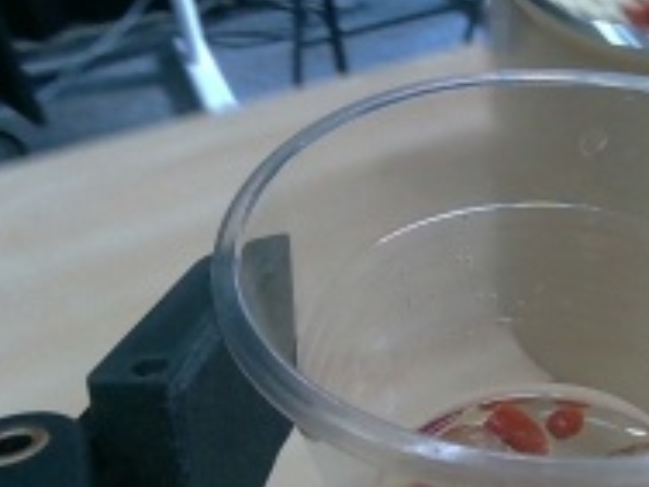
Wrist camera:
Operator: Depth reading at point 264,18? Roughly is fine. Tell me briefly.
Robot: Looks like 2.1 m.
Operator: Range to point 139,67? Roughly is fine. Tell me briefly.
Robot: Depth: 2.0 m.
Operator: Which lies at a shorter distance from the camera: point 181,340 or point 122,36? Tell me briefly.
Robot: Should be point 181,340.
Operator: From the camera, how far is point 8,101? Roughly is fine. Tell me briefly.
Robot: 1.6 m from the camera.
